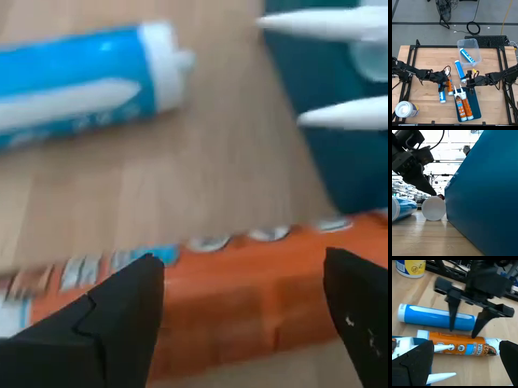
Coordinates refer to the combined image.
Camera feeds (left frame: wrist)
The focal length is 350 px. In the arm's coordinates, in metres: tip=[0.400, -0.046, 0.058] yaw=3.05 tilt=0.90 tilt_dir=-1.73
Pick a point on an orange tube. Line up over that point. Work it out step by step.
Orange tube: pixel (228, 286)
Going straight down, the gripper lands at: (232, 277)
Error right in the image ≈ -0.002 m
Error up in the image ≈ -0.003 m
Image right, in the arm's axes = (cos(yaw), sin(yaw)) = (cos(3.05), sin(3.05)) = (-0.996, 0.091)
Image up, in the arm's axes = (-sin(yaw), cos(yaw)) = (-0.091, -0.996)
Move = error right · image right + error up · image up = -0.002 · (-0.996, 0.091) + (-0.003) · (-0.091, -0.996) = (0.002, 0.003) m
Goal = tip + move = (0.400, -0.046) + (0.002, 0.003) = (0.402, -0.043) m
Distance to move = √(0.002² + 0.003²) = 0.004 m
Lined up to begin with (within 0.02 m)? 0.004 < 0.02, so yes
